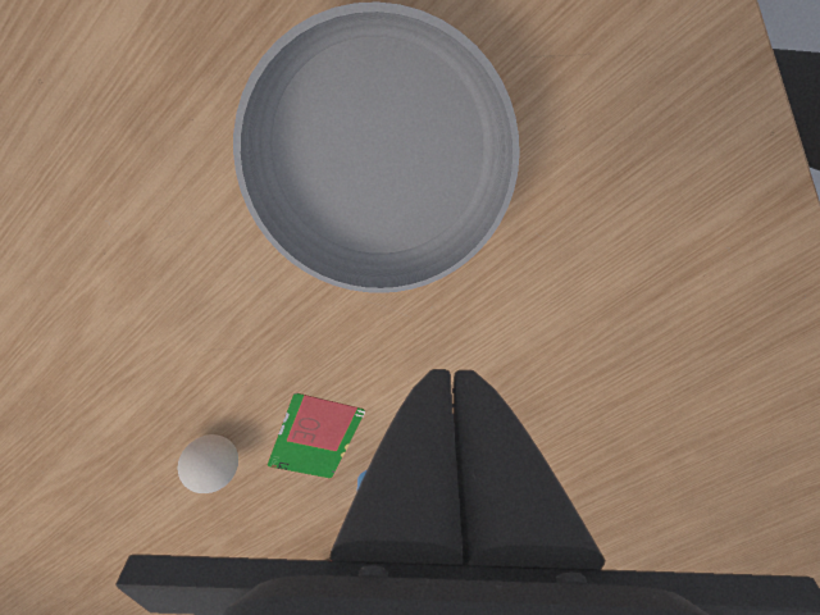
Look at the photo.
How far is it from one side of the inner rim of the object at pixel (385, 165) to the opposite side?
0.122 metres

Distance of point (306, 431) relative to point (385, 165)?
0.209 metres

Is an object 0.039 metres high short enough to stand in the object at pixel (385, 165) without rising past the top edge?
no

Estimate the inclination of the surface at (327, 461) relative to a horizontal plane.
0 deg

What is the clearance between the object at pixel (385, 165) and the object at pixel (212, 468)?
0.163 metres

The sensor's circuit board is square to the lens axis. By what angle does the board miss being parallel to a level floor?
34 deg

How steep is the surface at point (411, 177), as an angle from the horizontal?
0 deg

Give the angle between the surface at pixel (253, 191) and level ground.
81 deg

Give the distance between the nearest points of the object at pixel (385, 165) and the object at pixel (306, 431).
0.113 metres

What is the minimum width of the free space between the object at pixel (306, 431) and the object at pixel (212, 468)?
0.026 metres

